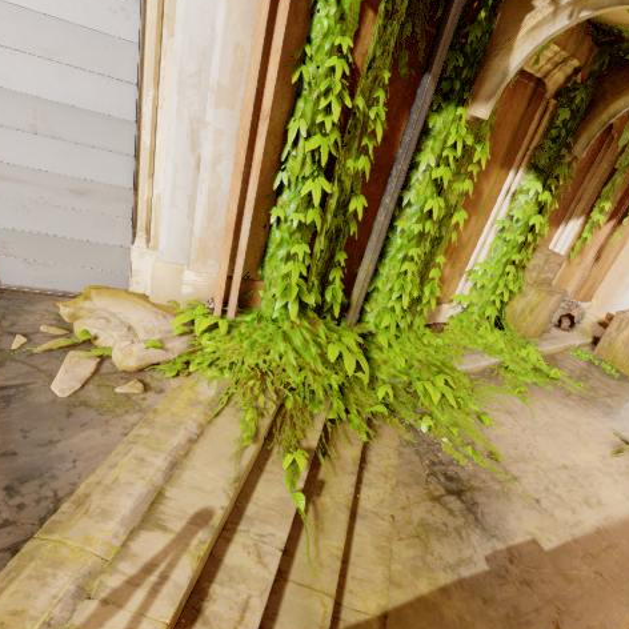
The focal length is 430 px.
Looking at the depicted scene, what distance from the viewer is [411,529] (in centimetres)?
345

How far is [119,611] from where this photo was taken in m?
2.01

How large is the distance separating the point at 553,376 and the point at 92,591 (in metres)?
6.56

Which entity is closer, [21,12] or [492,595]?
[492,595]

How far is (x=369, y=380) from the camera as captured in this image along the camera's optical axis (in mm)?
4839

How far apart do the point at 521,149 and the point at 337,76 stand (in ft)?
12.2

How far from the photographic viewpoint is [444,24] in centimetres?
395

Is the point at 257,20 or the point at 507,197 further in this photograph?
the point at 507,197

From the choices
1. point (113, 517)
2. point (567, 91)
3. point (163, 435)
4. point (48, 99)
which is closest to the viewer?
point (113, 517)

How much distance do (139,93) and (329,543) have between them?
378cm

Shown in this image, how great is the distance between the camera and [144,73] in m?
3.61

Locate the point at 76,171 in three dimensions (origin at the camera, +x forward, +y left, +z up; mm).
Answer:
(3887, 1999, 1197)

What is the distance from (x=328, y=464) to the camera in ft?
12.0

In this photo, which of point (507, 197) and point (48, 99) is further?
point (507, 197)

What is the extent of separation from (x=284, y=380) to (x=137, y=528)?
1680mm

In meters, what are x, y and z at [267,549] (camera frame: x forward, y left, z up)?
(2.63, 0.29, -1.50)

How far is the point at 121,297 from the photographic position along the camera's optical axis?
421cm

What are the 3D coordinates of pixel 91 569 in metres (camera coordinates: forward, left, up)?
(2.15, 1.11, -1.29)

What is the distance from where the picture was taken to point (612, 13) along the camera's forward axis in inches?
177

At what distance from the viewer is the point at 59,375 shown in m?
3.34

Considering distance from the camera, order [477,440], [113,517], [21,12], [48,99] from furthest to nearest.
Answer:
[477,440] → [48,99] → [21,12] → [113,517]

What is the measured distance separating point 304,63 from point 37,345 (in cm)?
313

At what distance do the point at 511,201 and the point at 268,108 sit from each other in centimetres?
429
